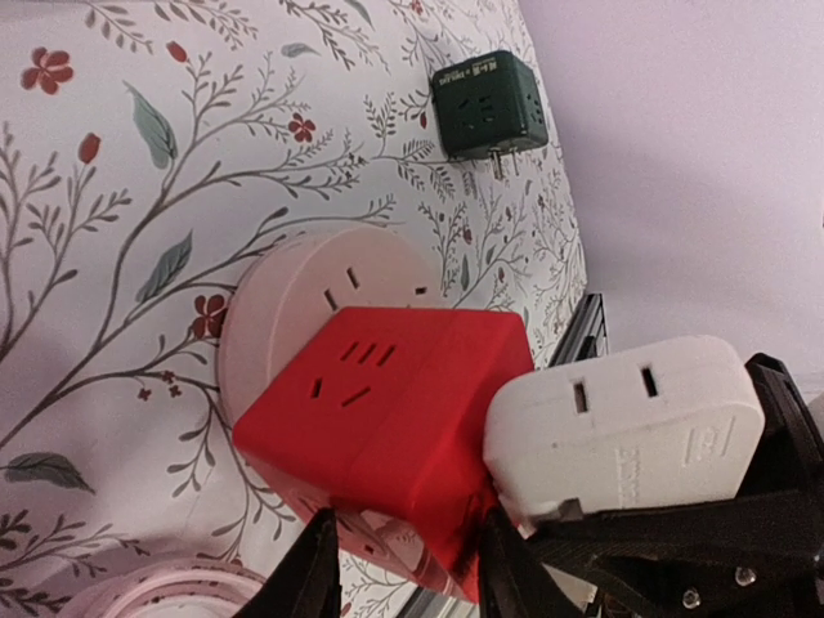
Operator: In the image, should the red cube socket move up or down to reach the dark green cube at (484, 97)?
Robot: Up
Operator: In the photo, does the dark green cube at (484, 97) need to be moved right or left to come in line with the stationary gripper?
Robot: Left
Operator: Taking the floral cloth at (182, 134) as the reference, is the dark green cube at (484, 97) farther or closer from the camera's point of view?
Robot: Farther
Operator: left or right: gripper position relative to the floral cloth at (182, 134) in the image?
Robot: Right
Operator: Can you tell me if the floral cloth at (182, 134) is right or left of the red cube socket in this shot?
Robot: Left
Operator: To narrow the gap to the floral cloth at (182, 134), which vertical direction should the gripper move in the picture?
Robot: Up
